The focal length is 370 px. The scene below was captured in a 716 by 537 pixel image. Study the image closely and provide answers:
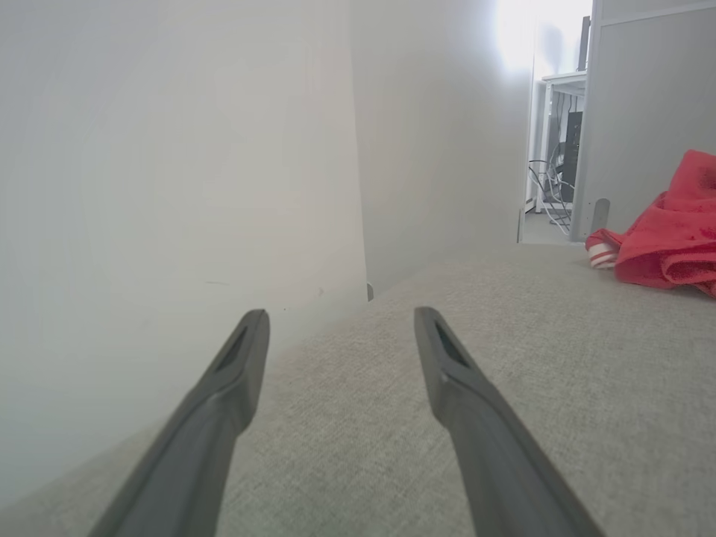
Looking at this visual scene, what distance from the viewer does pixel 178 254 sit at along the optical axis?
12.70 inches

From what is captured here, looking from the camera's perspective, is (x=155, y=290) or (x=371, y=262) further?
(x=371, y=262)

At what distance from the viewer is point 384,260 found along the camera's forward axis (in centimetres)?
59.2

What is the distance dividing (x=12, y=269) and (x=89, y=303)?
0.178ft

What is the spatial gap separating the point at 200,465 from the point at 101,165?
0.940 ft

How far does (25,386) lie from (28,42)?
0.24 metres

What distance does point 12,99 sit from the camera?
0.22 metres

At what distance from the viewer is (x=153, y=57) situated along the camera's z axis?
0.28m

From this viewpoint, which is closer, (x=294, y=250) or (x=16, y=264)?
(x=16, y=264)

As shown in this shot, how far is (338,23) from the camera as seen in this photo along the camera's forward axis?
43.4 cm

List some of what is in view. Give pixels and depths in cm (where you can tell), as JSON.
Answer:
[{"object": "white partition", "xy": [95, 187], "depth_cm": 26.7}, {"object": "garment", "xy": [699, 238]}]

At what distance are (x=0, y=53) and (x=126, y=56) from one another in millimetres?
79

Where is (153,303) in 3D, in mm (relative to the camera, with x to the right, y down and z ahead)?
(-176, 31, 312)

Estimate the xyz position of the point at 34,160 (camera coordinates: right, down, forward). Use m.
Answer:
(-0.221, -0.074, 0.237)

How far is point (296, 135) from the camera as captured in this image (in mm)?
404

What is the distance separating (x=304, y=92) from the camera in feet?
1.32

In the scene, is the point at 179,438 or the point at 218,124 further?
the point at 218,124

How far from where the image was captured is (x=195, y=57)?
30.8 cm
